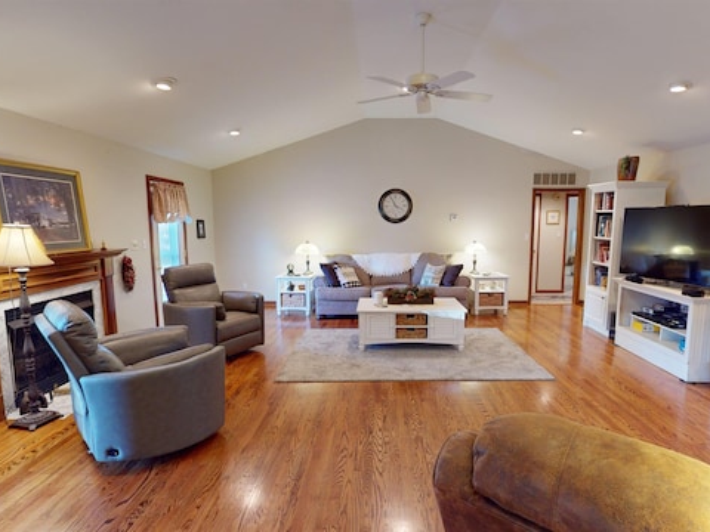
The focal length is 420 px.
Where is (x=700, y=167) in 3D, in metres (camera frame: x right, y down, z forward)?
(3.67, -1.04, 4.23)

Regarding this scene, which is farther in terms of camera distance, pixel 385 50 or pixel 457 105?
pixel 457 105

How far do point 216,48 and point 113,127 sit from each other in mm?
1664

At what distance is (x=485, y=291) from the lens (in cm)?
614

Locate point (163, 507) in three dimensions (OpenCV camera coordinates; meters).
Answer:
(-0.97, 1.23, 2.20)

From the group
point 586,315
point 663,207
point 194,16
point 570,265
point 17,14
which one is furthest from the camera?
point 570,265

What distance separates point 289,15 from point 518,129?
12.5 ft

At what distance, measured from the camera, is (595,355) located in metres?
4.28

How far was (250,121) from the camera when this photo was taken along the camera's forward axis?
16.8 feet

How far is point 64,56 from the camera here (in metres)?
2.82

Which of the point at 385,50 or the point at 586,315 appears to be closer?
the point at 385,50

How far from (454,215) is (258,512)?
5.47m

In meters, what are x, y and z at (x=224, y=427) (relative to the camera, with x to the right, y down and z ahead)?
(-0.90, 1.13, 2.99)

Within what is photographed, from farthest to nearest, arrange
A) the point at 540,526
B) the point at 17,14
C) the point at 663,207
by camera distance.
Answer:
the point at 663,207, the point at 17,14, the point at 540,526

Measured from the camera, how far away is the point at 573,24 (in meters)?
2.90

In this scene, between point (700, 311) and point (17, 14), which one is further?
point (700, 311)

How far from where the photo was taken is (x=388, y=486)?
2289 millimetres

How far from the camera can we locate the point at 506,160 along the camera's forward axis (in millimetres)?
6588

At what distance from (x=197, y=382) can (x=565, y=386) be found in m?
2.94

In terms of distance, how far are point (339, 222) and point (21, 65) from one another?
4.52m

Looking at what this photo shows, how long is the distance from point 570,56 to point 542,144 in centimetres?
283

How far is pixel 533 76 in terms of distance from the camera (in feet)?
12.8

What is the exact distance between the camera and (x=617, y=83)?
351 cm
